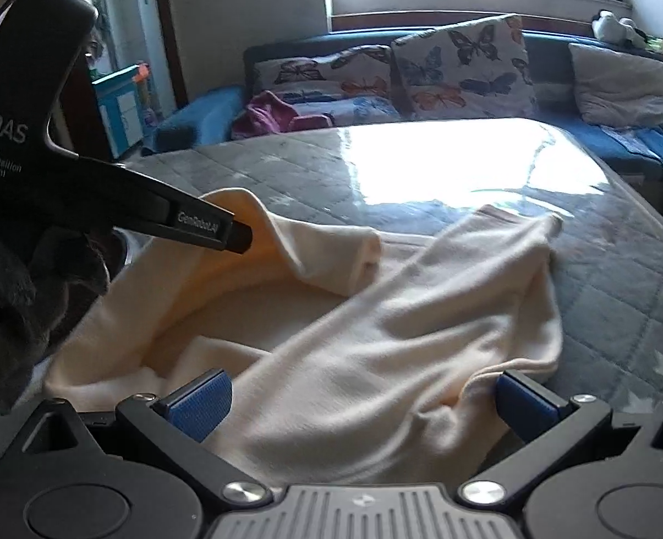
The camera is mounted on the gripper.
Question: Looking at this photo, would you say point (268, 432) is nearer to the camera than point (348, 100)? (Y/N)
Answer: Y

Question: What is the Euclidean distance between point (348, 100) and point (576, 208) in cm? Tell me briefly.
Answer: Estimated: 141.2 centimeters.

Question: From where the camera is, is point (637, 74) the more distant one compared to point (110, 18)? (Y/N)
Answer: N

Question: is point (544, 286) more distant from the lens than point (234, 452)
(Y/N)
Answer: Y

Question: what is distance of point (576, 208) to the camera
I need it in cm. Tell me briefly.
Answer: I'd say 30.9 centimeters.

